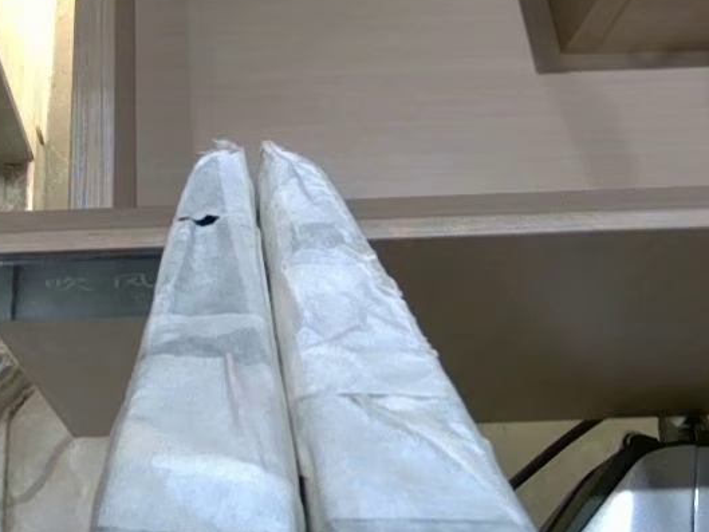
<question>What's the range from the camera to the small dark label at pixel [74, 288]? Measure in cm. Tell me briefly.</question>
<answer>Its depth is about 23.0 centimetres.</answer>
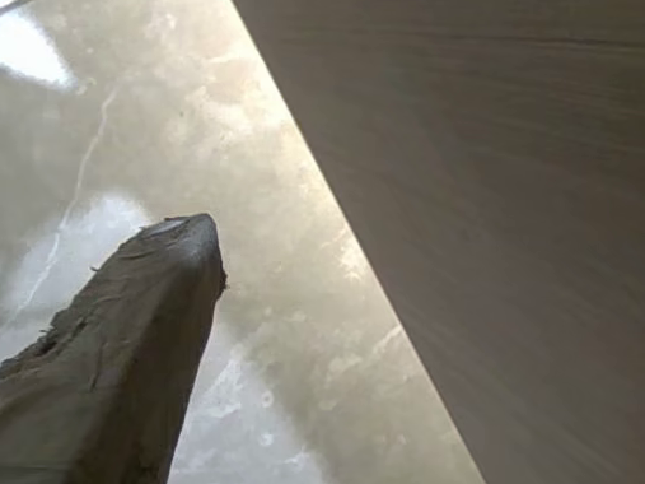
<question>What's the range from the camera to the drawer at pixel [604, 280]? Measure in cm. Tell me briefly.</question>
<answer>Its depth is about 15.6 centimetres.</answer>
